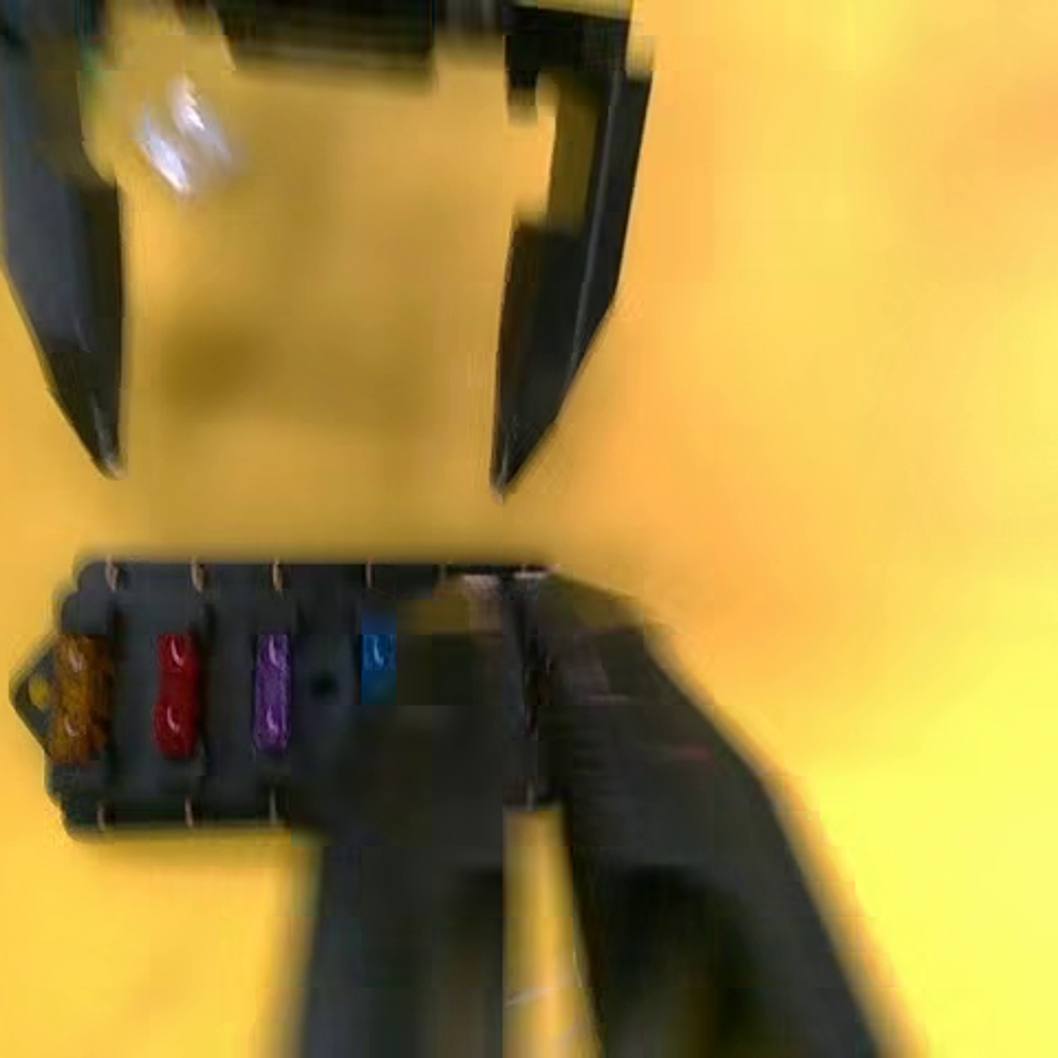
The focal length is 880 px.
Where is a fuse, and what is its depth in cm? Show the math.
Position in the image: (272, 649)
Endpoints: (272, 635), (272, 752)
Apparent size = 752 - 635 = 117 px
True size ≈ 1.9 cm
Distance from the camera = focal length · true size / apparent size = 880 · 1.9 / 117 = 14.3 cm
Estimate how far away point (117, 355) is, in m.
0.151
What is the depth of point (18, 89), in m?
0.129
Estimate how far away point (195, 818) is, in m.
0.150
